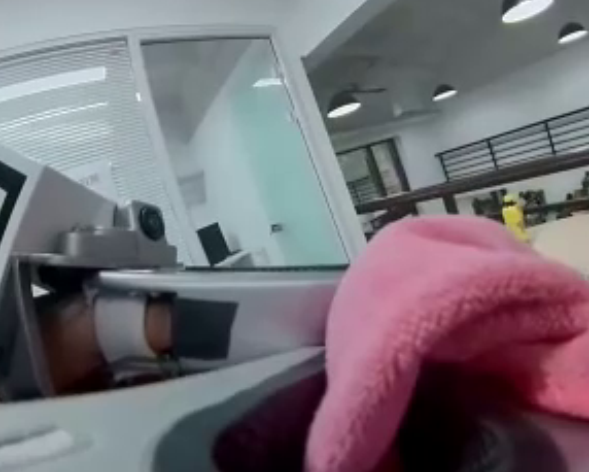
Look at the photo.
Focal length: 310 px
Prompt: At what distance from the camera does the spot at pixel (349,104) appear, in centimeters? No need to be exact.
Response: 448 cm

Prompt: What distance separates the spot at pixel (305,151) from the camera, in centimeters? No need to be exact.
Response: 221 cm

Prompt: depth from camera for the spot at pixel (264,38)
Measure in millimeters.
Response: 2088 mm

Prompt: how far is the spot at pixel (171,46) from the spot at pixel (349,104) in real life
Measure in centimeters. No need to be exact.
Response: 326 cm

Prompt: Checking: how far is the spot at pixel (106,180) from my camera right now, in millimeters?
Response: 1572 mm

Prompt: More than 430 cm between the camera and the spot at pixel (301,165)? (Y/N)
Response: N

